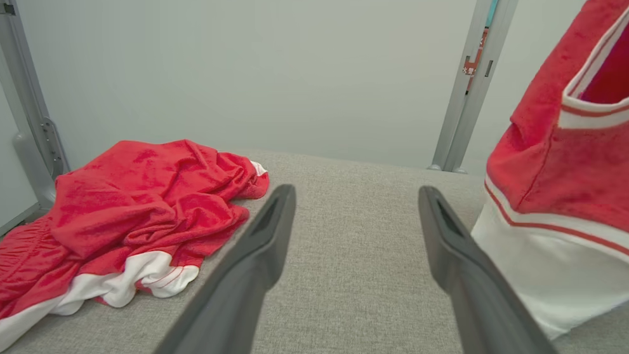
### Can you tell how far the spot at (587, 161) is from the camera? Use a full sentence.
The depth of the spot at (587, 161) is 6.4 inches.

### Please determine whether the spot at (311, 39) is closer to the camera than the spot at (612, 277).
no

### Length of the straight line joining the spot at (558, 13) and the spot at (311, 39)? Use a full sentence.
In the real scene, the spot at (558, 13) and the spot at (311, 39) are separated by 19.6 inches, point to point.

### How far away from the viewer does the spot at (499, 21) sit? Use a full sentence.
The distance between the lens and the spot at (499, 21) is 22.9 inches.

